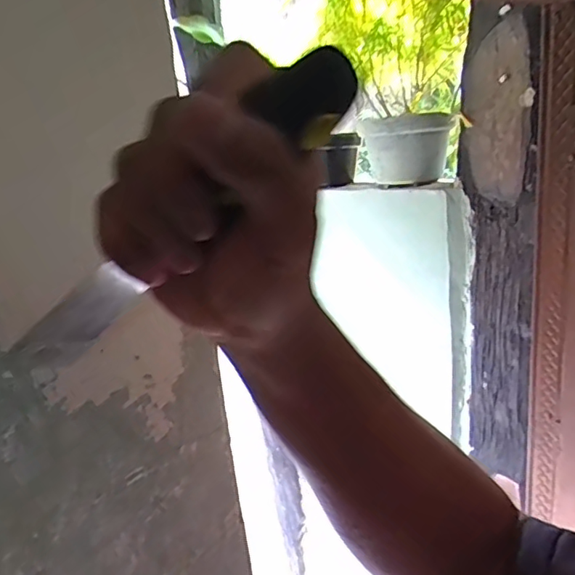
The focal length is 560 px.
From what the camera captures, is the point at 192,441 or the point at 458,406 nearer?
the point at 192,441

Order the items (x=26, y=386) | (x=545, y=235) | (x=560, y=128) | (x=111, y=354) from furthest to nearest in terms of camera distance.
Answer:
(x=545, y=235), (x=560, y=128), (x=111, y=354), (x=26, y=386)

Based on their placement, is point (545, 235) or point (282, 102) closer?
point (282, 102)

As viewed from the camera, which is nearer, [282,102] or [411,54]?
[282,102]

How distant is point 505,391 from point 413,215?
444 millimetres

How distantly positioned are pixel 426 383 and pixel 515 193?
0.561 metres

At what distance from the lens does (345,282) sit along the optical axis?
1.394 meters

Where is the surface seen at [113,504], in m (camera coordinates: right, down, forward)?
(-0.098, 0.123, 0.316)

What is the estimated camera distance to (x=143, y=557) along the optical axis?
336mm

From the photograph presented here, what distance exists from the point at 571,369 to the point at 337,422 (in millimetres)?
1020

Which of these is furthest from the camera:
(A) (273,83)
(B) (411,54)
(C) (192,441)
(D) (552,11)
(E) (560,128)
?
(B) (411,54)

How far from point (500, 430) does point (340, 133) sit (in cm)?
80.0

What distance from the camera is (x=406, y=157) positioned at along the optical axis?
4.019 ft

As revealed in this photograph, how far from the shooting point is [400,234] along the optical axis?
50.15 inches

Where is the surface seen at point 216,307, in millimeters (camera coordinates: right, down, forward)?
(-28, 8, 224)

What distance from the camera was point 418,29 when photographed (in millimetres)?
1112

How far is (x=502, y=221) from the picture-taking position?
1.125m

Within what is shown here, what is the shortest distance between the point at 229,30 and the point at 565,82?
0.989 m

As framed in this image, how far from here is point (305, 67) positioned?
0.173 metres

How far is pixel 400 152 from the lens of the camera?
1.212 m

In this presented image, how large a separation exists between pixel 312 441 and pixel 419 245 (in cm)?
103.2

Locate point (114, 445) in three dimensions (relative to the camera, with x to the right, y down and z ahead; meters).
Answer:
(-0.096, 0.088, 0.310)

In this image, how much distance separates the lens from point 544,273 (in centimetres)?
110.8
